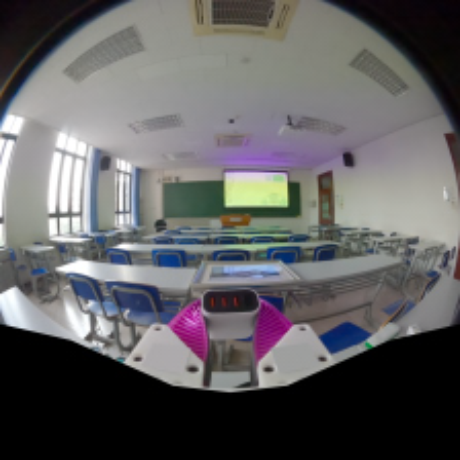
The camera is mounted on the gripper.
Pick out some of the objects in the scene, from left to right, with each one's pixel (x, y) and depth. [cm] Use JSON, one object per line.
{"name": "blue chair", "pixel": [91, 300], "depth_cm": 89.6}
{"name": "black wall speaker", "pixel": [105, 163], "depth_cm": 406.7}
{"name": "blue chair", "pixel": [116, 255], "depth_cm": 169.9}
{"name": "blue chair", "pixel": [142, 304], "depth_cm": 89.8}
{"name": "blue chair", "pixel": [163, 257], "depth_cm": 183.4}
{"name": "white desk", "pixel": [171, 282], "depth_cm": 100.2}
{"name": "green chalkboard", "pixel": [200, 198], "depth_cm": 668.4}
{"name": "blue chair", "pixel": [218, 255], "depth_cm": 171.3}
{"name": "wooden podium", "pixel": [239, 218], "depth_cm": 554.3}
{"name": "projector screen", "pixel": [241, 187], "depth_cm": 658.8}
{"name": "blue chair", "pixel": [284, 253], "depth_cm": 181.9}
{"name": "blue chair", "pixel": [323, 253], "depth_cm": 184.4}
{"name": "brown wooden door", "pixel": [325, 181], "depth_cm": 580.0}
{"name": "black wall speaker", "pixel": [348, 159], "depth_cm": 408.8}

